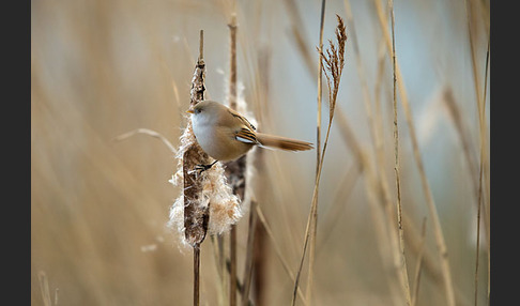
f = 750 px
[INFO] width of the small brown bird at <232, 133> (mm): 57
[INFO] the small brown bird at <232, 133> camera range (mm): 885
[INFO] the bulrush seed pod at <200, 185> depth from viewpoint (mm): 858
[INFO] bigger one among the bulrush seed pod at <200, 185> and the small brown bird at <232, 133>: bulrush seed pod
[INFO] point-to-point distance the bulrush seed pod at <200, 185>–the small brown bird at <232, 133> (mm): 76
